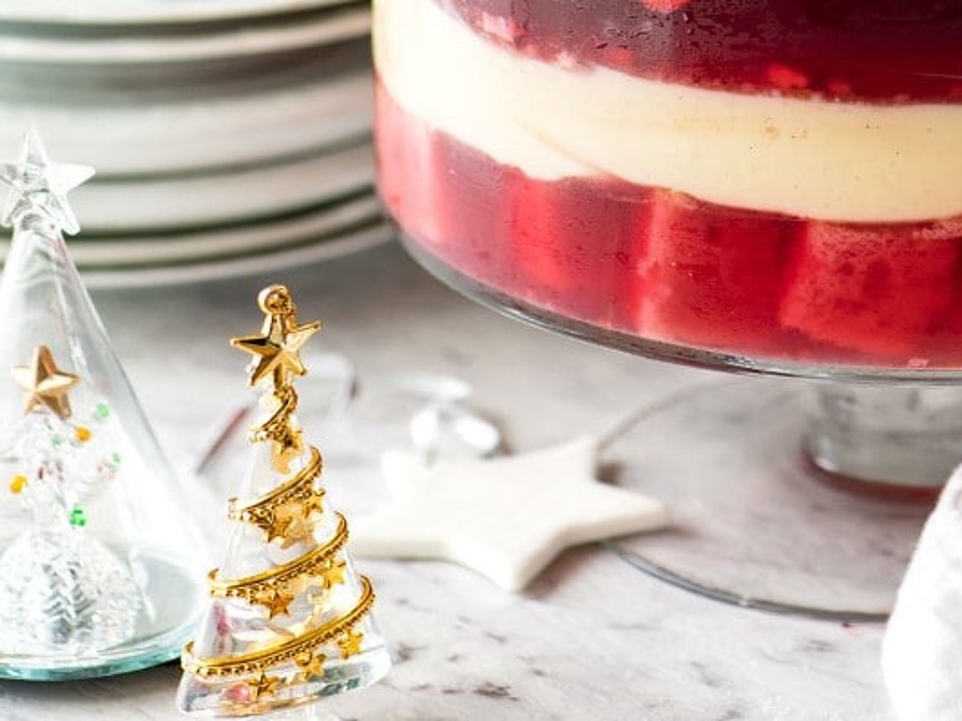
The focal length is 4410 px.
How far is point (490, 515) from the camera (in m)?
0.912
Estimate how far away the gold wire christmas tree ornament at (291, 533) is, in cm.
81.5
